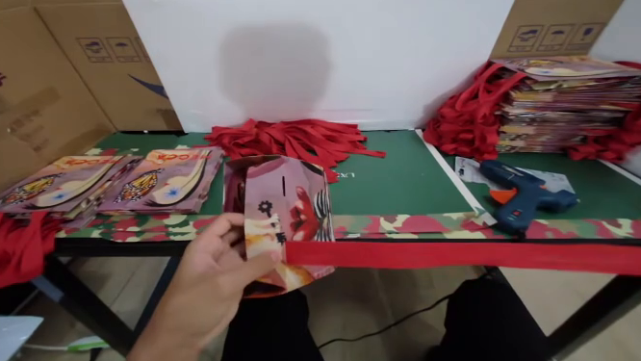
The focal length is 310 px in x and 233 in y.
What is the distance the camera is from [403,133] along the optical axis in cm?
83.5

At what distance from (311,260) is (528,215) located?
1.336 ft

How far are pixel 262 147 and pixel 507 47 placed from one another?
0.627m

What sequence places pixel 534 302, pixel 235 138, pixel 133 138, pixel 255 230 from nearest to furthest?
pixel 255 230
pixel 235 138
pixel 133 138
pixel 534 302

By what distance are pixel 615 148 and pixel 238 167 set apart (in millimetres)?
768

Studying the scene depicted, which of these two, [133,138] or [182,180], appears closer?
[182,180]

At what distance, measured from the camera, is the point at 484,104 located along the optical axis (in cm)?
61.7

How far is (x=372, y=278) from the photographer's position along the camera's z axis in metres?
1.207

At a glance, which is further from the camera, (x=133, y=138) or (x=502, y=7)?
(x=133, y=138)

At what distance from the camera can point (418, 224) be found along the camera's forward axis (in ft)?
1.778

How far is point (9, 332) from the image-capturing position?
81.0cm

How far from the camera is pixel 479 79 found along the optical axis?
2.087 feet

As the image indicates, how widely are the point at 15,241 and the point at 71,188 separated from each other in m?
0.127

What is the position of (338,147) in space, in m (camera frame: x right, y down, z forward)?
(0.041, -0.105, 0.722)

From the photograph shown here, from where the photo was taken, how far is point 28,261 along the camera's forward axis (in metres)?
0.507

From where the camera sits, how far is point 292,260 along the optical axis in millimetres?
300

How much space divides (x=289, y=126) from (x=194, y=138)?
0.270 metres

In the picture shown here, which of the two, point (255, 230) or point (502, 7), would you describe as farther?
point (502, 7)

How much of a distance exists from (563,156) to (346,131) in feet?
1.651

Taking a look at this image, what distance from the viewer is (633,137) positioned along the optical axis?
0.625 meters

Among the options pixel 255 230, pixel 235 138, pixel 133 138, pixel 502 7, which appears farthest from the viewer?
pixel 133 138

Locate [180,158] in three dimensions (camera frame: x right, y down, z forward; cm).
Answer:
(-31.3, -6.6, 67.6)

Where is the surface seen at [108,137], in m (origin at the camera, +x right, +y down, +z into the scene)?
(-0.587, -0.155, 0.811)
